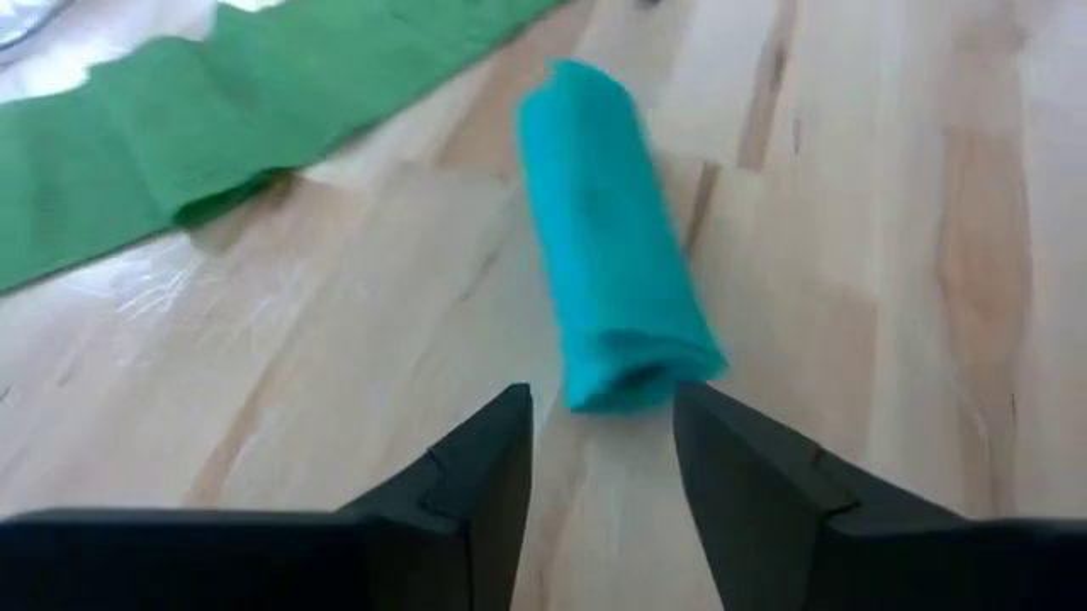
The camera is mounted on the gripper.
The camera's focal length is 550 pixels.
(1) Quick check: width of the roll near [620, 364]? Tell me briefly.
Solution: The roll near [620, 364] measures 1.6 inches across.
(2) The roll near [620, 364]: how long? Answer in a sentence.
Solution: The longest measurement of the roll near [620, 364] is around 4.2 inches.
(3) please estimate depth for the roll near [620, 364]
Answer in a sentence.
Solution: Judging by eye, the roll near [620, 364] is 5.4 inches from the camera.
